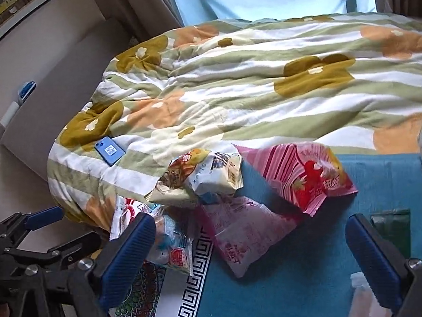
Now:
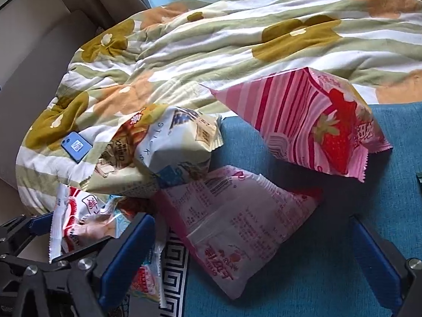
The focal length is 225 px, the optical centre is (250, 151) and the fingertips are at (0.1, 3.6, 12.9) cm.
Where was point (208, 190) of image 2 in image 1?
[231, 210]
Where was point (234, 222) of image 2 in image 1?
[245, 230]
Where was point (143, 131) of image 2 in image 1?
[192, 168]
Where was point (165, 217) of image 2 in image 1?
[201, 222]
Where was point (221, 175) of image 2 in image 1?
[240, 202]
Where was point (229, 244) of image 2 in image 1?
[240, 242]
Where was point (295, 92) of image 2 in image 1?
[287, 160]
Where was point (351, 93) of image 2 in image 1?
[327, 157]
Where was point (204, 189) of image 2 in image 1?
[230, 208]
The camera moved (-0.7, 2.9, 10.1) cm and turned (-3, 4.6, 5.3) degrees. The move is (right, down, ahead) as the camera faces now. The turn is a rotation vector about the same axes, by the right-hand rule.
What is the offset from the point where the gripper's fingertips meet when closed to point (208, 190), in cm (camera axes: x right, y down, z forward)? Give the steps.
Same point in image 1: (231, 210)
Lens distortion: too large to triangulate
Estimated depth: about 13.8 cm
Right of the camera = (x - centre x) * depth / focal length = (208 - 250) * 13.8 / 225 = -2.6 cm
Down from the camera = (y - centre y) * depth / focal length = (190 - 151) * 13.8 / 225 = 2.4 cm
Offset = (right, down, depth) - fingertips = (-2.6, 2.4, 13.8) - (0.1, 3.6, 12.9) = (-2.7, -1.2, 0.9) cm
Would the fingertips close on that exact spot? maybe
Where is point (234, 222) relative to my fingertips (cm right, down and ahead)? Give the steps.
Same point in image 1: (245, 230)
Lens distortion: small
With the camera's turn undone = (245, 230) rotated by (3, -4.6, -5.3) degrees = (234, 218)
Shift in y = 218 - 222 = -4 px, too small to triangulate
Estimated depth: about 13.3 cm
Right of the camera = (x - centre x) * depth / focal length = (234 - 250) * 13.3 / 225 = -0.9 cm
Down from the camera = (y - centre y) * depth / focal length = (222 - 151) * 13.3 / 225 = 4.2 cm
Offset = (right, down, depth) - fingertips = (-0.9, 4.2, 13.3) - (0.1, 3.6, 12.9) = (-1.0, 0.6, 0.4) cm
Would the fingertips close on that exact spot? yes
